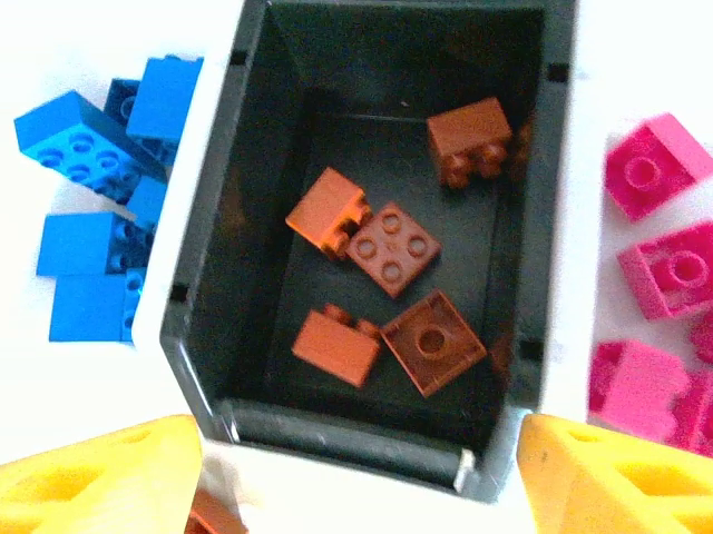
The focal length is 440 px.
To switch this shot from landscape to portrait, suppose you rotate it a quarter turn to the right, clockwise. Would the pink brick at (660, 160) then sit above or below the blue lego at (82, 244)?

below

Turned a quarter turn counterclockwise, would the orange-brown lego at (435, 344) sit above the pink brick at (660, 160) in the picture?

no

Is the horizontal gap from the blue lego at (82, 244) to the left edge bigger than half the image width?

no

